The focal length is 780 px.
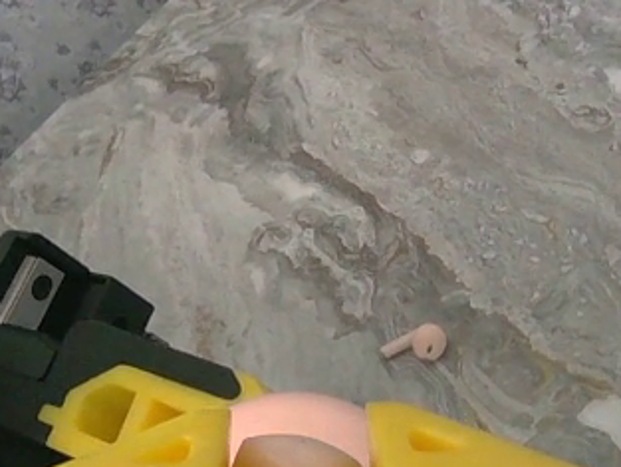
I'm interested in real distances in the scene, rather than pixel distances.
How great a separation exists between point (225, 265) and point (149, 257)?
0.06 metres

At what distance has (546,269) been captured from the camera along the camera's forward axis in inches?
14.39

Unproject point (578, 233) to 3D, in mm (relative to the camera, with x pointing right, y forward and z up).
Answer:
(126, 368, 1)

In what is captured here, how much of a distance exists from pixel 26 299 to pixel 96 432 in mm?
43

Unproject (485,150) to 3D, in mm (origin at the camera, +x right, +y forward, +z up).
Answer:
(95, 422, 46)

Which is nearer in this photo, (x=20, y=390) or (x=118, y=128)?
(x=20, y=390)

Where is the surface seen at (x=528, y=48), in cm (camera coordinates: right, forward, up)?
(12.9, 45.0, 10.9)

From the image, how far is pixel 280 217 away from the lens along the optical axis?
1.528ft

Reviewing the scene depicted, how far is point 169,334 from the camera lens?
45.3 centimetres

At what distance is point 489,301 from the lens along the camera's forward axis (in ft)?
1.22

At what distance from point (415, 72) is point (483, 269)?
157mm

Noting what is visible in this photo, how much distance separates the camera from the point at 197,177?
524mm

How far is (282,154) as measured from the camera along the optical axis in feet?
1.64

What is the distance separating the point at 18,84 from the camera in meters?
0.70

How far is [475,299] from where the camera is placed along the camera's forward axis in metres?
0.38

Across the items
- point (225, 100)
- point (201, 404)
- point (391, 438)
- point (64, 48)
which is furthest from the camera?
point (64, 48)

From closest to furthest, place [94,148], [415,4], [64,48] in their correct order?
[415,4]
[94,148]
[64,48]

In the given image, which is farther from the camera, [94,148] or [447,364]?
[94,148]

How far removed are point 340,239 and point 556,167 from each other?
0.12m

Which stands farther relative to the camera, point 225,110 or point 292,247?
point 225,110

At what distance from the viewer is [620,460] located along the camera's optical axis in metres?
0.31

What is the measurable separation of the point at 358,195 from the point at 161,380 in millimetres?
302

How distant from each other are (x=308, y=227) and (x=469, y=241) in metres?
0.10
